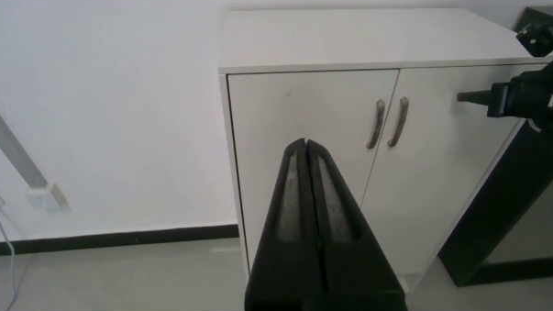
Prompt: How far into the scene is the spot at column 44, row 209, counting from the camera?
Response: 98.2 centimeters

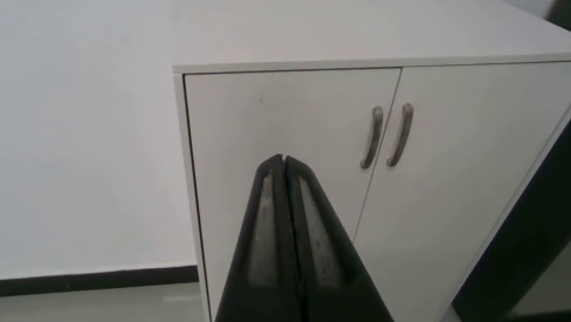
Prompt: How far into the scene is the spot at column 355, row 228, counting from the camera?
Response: 65.0 centimeters

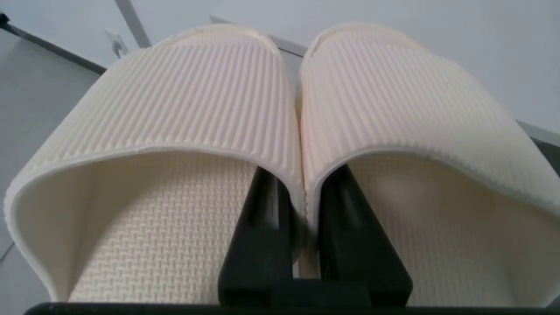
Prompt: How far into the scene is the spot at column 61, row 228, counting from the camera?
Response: 15.0 centimeters

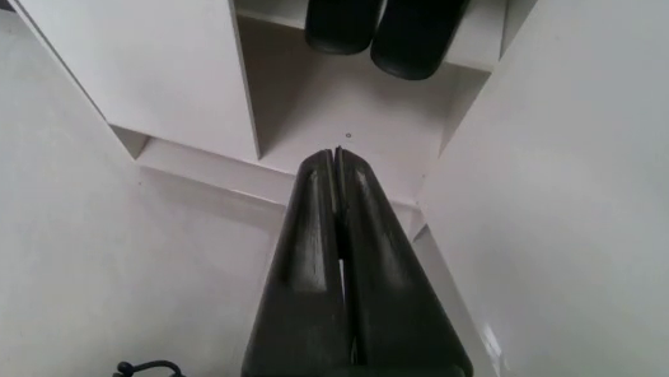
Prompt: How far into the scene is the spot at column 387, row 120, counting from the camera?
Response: 74.7 centimeters

